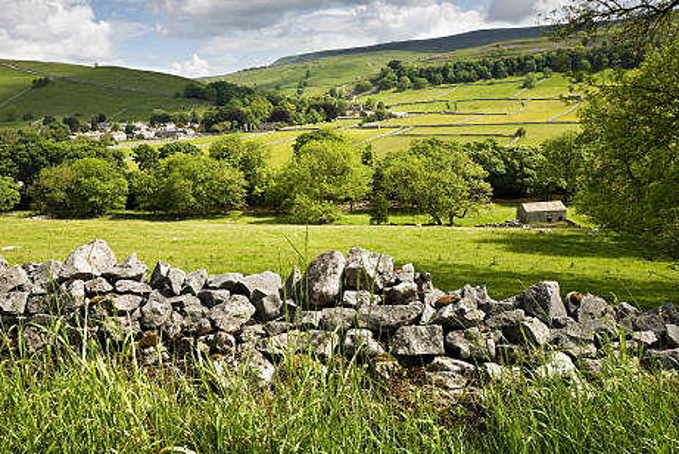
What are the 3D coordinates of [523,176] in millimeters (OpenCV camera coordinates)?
(32350, -8927, 73865)

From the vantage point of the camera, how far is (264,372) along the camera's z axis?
5406mm

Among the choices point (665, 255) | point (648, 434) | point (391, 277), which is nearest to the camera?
point (648, 434)

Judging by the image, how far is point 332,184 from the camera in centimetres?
5459

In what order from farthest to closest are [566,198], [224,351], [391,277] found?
[566,198], [391,277], [224,351]

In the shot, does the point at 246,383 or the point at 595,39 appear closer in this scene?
the point at 246,383

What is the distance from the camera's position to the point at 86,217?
69.8m

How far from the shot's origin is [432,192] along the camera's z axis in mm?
50238

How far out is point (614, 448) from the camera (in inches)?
109

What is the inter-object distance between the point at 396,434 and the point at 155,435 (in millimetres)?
1724

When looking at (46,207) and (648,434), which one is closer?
(648,434)

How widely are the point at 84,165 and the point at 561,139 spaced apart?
81998 millimetres

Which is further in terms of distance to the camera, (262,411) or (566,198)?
(566,198)

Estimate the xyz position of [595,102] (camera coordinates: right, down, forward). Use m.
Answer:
(10.85, -5.27, 17.85)

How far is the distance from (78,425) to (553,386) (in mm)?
3432

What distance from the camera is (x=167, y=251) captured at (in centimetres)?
1629

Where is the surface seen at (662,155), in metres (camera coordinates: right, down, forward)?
(10.16, -2.25, 13.32)

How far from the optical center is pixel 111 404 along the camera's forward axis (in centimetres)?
291

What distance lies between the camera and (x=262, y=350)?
625 cm

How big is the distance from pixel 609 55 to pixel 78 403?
1899 centimetres

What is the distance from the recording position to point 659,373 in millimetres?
3603

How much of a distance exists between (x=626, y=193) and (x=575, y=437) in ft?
52.7

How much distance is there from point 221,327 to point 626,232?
617 inches
